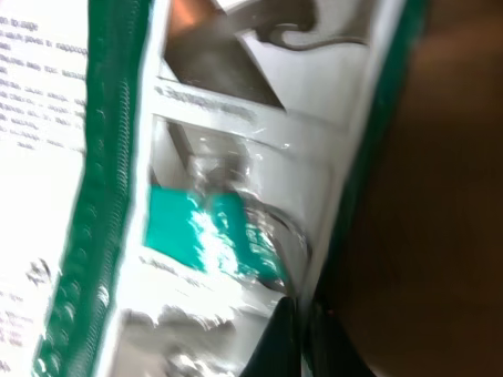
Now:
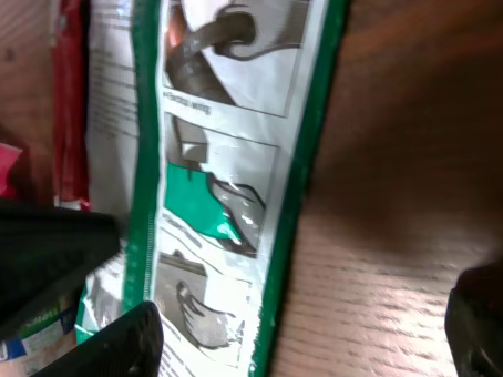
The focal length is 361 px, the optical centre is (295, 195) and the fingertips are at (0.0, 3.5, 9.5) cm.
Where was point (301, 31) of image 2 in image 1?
[367, 27]
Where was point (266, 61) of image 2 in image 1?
[326, 56]
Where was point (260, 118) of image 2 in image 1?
[315, 129]
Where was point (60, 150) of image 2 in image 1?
out of view
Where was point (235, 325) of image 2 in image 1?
out of view
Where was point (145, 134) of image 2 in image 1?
[102, 145]
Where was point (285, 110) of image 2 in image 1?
[346, 122]
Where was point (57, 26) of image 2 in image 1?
out of view
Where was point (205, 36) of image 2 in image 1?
[242, 15]
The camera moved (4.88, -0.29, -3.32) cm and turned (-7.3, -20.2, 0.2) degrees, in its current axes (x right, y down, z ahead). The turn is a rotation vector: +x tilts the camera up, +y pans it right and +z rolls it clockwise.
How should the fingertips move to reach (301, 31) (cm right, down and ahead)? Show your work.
Match in image 1: (367, 27)
Lens distortion: small
Corrected for the turn = (367, 27) rotated by (7.3, 20.2, -0.2) degrees = (528, -67)
Shift in x = 528 - 301 = 227 px
Pixels from centre = 528 - 295 = 233 px
Depth = (focal length × move right - pixels from centre × move ahead) / shift = (361 × 4.88 - 233 × (-3.32)) / 227 = (1761.68 - (-773.56)) / 227 = 2535.24 / 227 = 11.2 cm
Right of the camera = (x - centre x) × depth / focal length = (301 - 295) × 11.2 / 361 = 0.2 cm
Down from the camera = (y - centre y) × depth / focal length = (31 - 195) × 11.2 / 361 = -5.1 cm
From the fingertips = (right, down, depth) - fingertips = (0.2, -5.1, 11.2) - (0.0, 3.5, 9.5) = (0.2, -8.6, 1.7) cm
Is that point where the fingertips would close? no
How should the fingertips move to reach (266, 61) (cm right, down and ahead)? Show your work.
Match in image 1: (326, 56)
Lens distortion: small
Corrected for the turn = (326, 56) rotated by (7.3, 20.2, -0.2) degrees = (471, -19)
Shift in x = 471 - 266 = 205 px
Pixels from centre = 471 - 295 = 176 px
Depth = (focal length × move right - pixels from centre × move ahead) / shift = (361 × 4.88 - 176 × (-3.32)) / 205 = (1761.68 - (-584.32)) / 205 = 2346 / 205 = 11.4 cm
Right of the camera = (x - centre x) × depth / focal length = (266 - 295) × 11.4 / 361 = -0.9 cm
Down from the camera = (y - centre y) × depth / focal length = (61 - 195) × 11.4 / 361 = -4.2 cm
From the fingertips = (right, down, depth) - fingertips = (-0.9, -4.2, 11.4) - (0.0, 3.5, 9.5) = (-0.9, -7.7, 1.9) cm
Is that point where the fingertips would close? no
